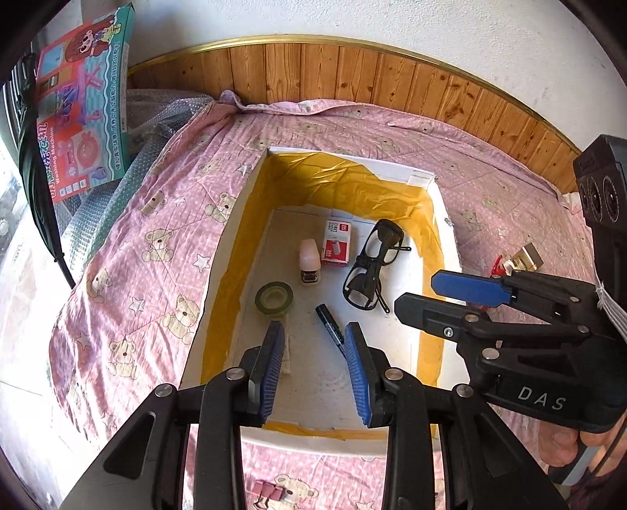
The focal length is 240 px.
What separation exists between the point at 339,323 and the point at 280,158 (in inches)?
8.72

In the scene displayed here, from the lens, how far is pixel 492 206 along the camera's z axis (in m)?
0.428

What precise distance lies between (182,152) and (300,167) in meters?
0.340

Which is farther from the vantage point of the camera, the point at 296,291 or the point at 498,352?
the point at 296,291

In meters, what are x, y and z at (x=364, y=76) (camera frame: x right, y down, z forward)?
(0.123, -0.460, 0.442)

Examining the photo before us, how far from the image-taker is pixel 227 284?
23.2 centimetres

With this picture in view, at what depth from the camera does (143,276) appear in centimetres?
30.4

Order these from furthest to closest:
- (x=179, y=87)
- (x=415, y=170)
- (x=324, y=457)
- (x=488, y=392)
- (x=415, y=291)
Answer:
(x=179, y=87), (x=415, y=291), (x=415, y=170), (x=324, y=457), (x=488, y=392)

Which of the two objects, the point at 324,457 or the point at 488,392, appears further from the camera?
the point at 324,457

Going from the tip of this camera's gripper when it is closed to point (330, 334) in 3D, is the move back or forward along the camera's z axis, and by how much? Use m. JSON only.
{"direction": "forward", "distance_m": 0.153}

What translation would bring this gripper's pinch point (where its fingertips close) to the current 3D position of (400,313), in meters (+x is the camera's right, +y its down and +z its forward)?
(0.050, -0.008, -0.001)

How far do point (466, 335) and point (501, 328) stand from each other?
17 millimetres

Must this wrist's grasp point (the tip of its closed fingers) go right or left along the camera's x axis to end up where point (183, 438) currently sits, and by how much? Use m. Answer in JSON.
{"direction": "left", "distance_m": 0.043}

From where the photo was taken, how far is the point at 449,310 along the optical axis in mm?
105

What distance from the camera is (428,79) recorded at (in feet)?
1.335

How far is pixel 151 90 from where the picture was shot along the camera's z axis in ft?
1.295

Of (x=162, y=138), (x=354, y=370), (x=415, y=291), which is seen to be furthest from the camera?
(x=162, y=138)

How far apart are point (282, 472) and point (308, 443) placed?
13.3 centimetres

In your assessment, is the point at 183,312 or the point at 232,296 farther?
the point at 183,312

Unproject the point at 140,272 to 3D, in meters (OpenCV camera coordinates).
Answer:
(-0.268, 0.011, 0.305)

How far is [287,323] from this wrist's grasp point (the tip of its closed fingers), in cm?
16.3

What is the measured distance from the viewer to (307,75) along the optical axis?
46.1cm

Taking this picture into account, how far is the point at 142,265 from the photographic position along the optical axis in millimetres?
309

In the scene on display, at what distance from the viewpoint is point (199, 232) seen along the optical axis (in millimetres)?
344

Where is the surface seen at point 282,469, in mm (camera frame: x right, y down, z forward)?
(-35, 229, 199)

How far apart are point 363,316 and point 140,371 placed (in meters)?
0.310

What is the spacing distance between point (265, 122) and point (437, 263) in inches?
19.92
